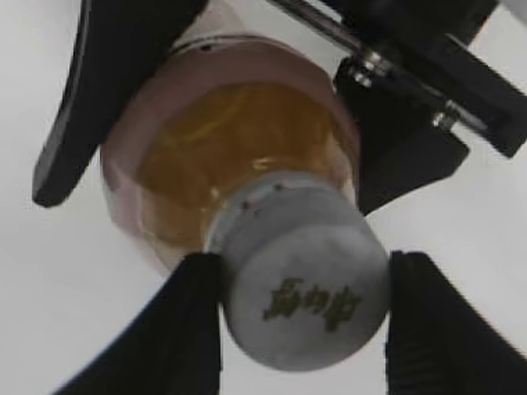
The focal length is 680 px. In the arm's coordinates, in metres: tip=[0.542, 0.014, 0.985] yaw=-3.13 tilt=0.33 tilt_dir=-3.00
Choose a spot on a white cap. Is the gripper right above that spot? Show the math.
White cap: pixel (304, 287)
Spot straight below the gripper: (307, 306)
Error right in the picture ≈ -0.003 m
Error up in the picture ≈ 0.009 m
Picture right, in the arm's axes = (cos(yaw), sin(yaw)) = (cos(-3.13), sin(-3.13)) = (-1.000, -0.012)
Picture up, in the arm's axes = (-sin(yaw), cos(yaw)) = (0.012, -1.000)
Move = error right * picture right + error up * picture up = -0.003 * (-1.000, -0.012) + 0.009 * (0.012, -1.000) = (0.003, -0.009) m
New position = tip + move = (0.542, 0.014) + (0.003, -0.009) = (0.545, 0.005) m
Length of the move = sqrt(0.003^2 + (-0.009)^2) = 0.009 m
Lined up (within 0.02 m)? 0.009 < 0.02, so yes
